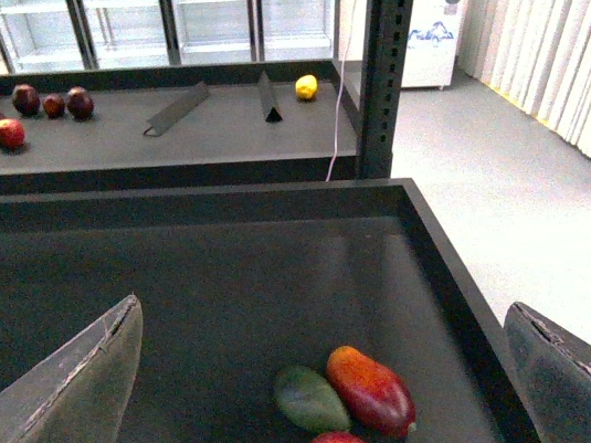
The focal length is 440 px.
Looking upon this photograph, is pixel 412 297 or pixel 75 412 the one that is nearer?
pixel 75 412

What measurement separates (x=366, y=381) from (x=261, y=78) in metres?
1.20

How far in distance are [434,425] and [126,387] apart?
490mm

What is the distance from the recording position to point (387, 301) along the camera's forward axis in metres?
0.67

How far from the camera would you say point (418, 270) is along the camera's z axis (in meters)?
0.73

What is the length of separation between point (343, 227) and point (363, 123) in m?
0.20

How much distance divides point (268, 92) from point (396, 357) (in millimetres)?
988

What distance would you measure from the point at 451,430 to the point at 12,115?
4.651 feet

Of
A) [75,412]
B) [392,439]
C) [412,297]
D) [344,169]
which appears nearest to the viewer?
[75,412]

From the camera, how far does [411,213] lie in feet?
2.58

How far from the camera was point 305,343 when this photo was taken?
0.60m

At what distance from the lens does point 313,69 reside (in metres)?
1.54

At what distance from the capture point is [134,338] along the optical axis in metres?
0.10

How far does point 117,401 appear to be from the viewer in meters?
0.09

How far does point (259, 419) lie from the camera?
502 mm

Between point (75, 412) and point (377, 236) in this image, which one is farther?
point (377, 236)

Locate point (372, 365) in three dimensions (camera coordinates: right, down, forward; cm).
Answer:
(9.0, 16.7, 51.3)

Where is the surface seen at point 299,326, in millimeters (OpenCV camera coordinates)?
(6, 149, 627)

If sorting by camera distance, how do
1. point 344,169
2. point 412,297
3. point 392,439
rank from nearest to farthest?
1. point 392,439
2. point 412,297
3. point 344,169

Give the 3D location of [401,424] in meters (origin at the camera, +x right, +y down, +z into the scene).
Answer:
(0.111, 0.214, 0.465)

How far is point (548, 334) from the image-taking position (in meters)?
0.09

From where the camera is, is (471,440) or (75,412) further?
(471,440)

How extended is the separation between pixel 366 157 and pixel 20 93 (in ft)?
3.56
